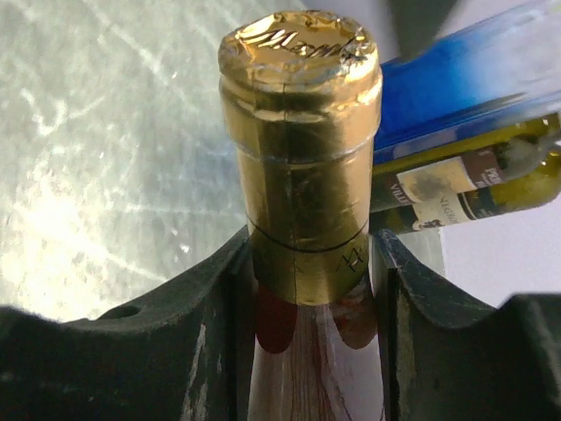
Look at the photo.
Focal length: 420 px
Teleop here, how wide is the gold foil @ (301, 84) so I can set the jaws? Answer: approximately 25mm
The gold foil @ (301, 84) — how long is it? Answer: approximately 67mm
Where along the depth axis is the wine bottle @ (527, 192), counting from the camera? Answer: approximately 399mm
